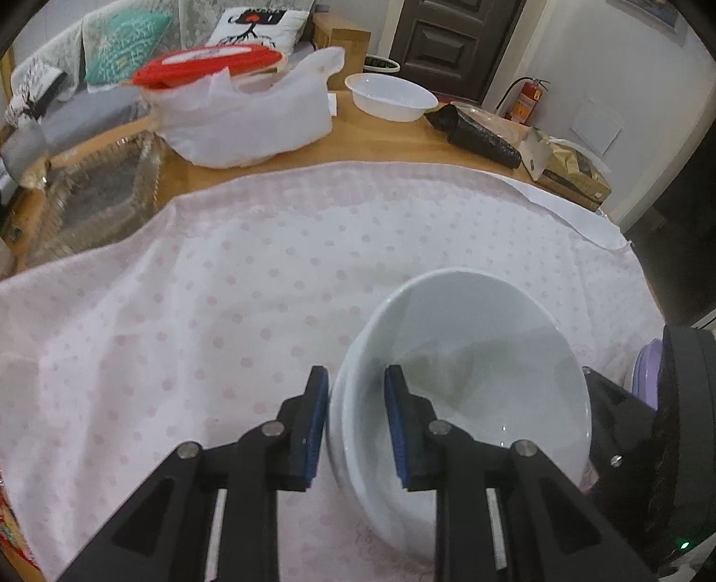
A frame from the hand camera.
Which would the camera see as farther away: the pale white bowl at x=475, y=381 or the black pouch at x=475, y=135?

The black pouch.

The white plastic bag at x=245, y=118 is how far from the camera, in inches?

7.8 in.

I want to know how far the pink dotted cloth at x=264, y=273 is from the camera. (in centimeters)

20.2 cm.

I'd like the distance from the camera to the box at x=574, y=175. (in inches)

12.7 in.

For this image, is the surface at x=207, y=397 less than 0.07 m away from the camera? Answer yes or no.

No.

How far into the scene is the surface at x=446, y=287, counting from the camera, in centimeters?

12.4 cm.

